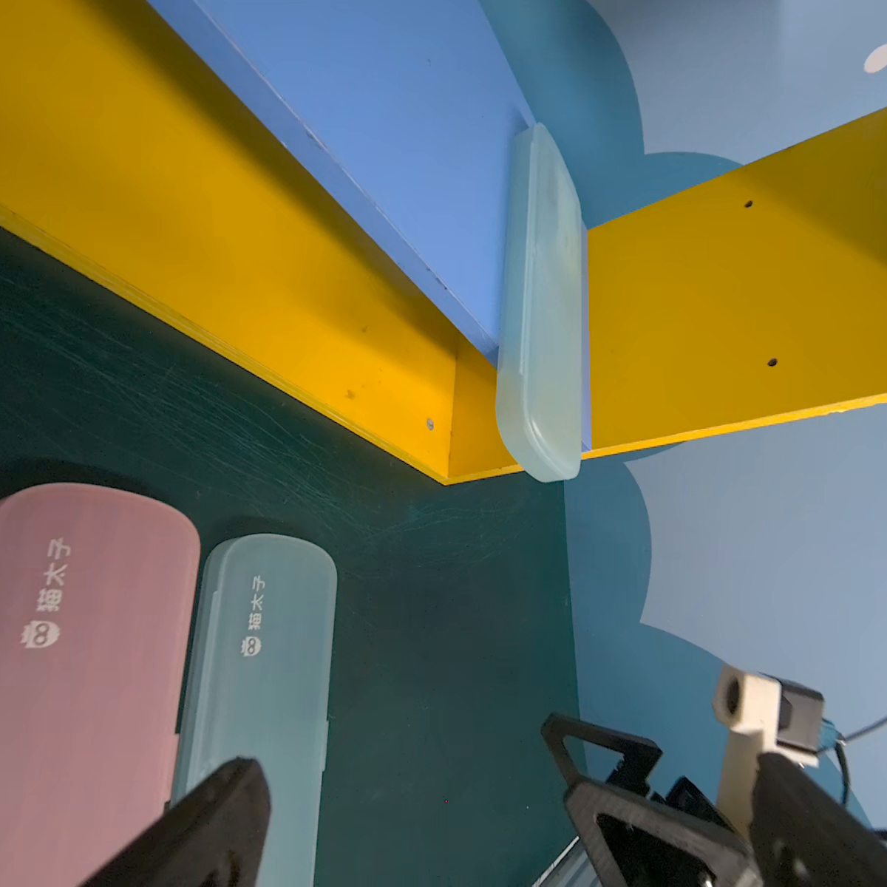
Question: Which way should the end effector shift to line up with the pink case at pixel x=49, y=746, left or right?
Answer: left

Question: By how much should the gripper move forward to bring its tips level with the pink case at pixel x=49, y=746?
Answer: approx. 61mm

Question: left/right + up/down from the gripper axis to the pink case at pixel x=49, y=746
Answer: 172mm left, 77mm down

